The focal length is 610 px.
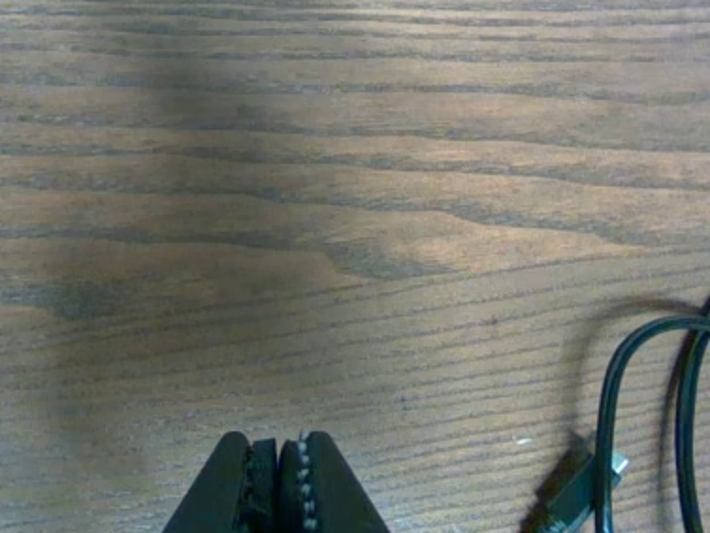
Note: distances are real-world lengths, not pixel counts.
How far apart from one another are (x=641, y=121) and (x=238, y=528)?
0.690ft

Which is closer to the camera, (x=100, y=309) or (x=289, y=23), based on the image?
(x=100, y=309)

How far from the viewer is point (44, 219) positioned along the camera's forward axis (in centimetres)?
16.0

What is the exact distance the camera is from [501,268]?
19.9cm

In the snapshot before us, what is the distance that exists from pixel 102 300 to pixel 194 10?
0.096 metres

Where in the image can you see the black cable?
(684, 439)

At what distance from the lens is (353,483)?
0.250 ft

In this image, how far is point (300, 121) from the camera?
19.0 centimetres

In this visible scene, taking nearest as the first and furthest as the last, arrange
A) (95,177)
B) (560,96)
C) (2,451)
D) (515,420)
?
(2,451) < (95,177) < (515,420) < (560,96)

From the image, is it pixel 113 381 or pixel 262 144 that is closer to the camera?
pixel 113 381

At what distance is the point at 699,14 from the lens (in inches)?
9.75

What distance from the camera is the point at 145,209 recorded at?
0.170 m

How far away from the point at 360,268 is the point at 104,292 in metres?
0.074

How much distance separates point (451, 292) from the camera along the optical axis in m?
0.192

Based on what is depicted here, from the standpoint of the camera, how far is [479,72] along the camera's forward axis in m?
0.213

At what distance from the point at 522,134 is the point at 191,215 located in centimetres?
11.4

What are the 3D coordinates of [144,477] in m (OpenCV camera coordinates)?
(-0.055, 0.055, 0.155)

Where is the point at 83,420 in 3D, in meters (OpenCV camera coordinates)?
(-0.071, 0.040, 0.153)
